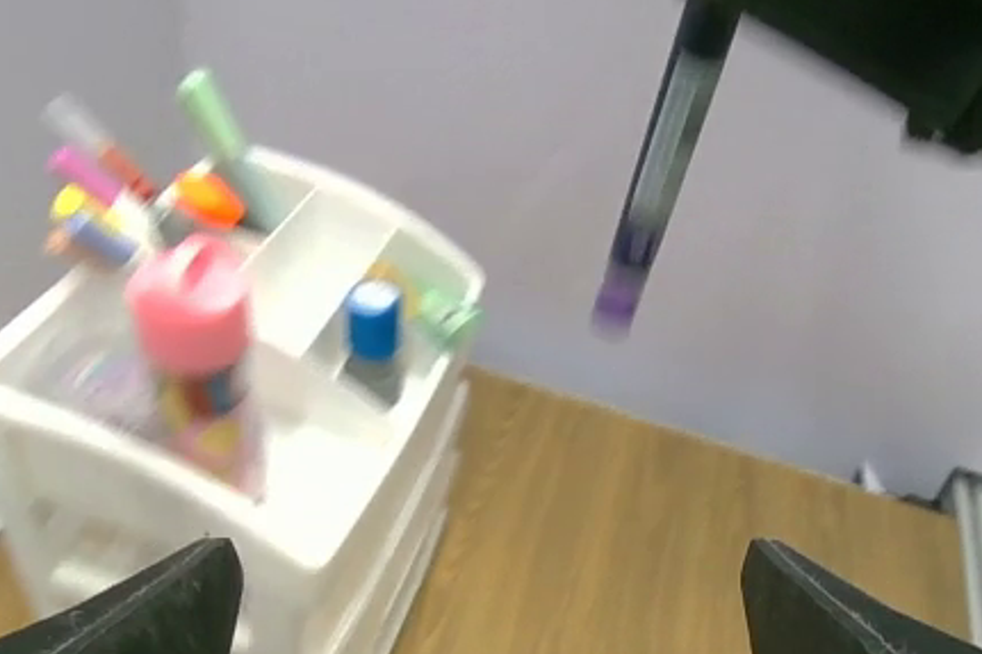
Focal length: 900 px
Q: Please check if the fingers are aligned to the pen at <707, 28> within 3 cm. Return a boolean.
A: False
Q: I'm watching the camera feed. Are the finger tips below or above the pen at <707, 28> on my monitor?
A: Below
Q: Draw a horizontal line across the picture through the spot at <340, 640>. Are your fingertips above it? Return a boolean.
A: True
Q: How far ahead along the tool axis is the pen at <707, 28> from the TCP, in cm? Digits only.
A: 6.7
